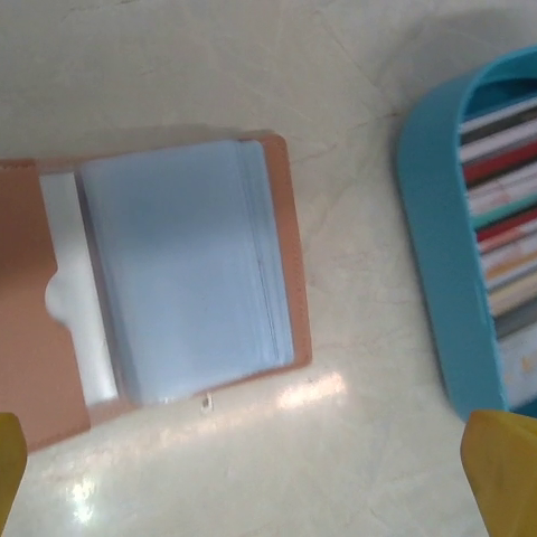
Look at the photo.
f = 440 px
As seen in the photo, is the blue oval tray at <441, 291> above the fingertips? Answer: yes
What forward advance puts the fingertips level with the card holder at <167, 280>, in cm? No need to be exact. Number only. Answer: 9
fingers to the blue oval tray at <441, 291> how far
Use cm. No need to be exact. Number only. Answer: 15
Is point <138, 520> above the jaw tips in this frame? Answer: no
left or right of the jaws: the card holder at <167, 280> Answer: left
